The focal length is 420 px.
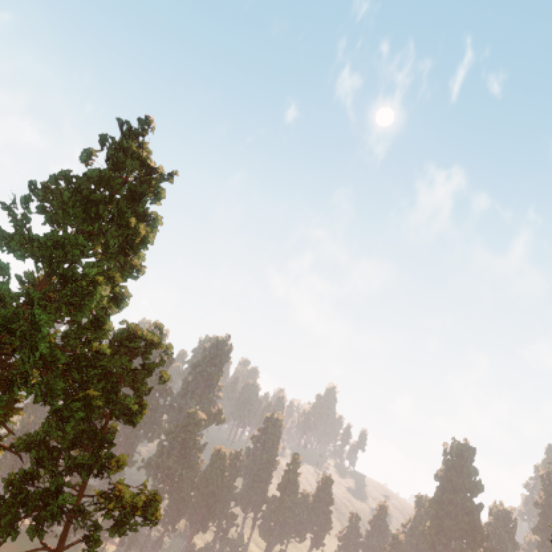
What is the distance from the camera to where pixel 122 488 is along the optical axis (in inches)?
1136

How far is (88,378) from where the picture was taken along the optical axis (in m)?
27.9

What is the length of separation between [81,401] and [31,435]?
4814 millimetres

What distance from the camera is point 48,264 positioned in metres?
26.8

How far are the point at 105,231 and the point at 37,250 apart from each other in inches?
172

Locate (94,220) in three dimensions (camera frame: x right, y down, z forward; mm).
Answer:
(-12295, -3803, 28634)

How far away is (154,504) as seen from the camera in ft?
96.9

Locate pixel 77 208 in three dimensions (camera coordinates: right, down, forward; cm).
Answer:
(-1332, -456, 2832)

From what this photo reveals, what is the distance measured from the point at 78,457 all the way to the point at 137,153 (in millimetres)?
22322

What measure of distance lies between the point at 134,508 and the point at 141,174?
1000 inches

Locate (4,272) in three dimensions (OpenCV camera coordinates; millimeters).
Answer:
(-16744, -272, 26085)

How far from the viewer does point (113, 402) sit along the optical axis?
93.5 feet

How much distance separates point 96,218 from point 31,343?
8937mm

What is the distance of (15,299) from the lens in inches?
1006

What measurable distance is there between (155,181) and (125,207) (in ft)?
18.2

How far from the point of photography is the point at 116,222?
29778mm

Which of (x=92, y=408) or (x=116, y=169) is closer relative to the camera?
(x=92, y=408)

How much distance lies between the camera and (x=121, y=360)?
105 feet

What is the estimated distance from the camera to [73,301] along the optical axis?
2842 centimetres

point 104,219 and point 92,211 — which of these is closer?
point 92,211

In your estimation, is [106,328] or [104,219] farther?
[104,219]
